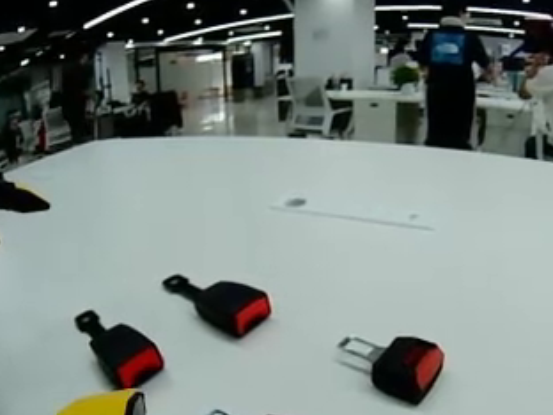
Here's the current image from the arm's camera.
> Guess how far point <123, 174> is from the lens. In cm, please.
The camera is 109.9 centimeters from point <123, 174>.
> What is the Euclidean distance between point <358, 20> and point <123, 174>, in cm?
Straight line: 473.2 centimeters.
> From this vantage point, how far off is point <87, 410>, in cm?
Maybe 8.9 centimeters.
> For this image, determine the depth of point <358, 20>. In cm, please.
The camera is 476.2 centimeters from point <358, 20>.
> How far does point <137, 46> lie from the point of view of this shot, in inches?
Depth: 245.3 inches.
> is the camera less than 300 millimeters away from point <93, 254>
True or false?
false
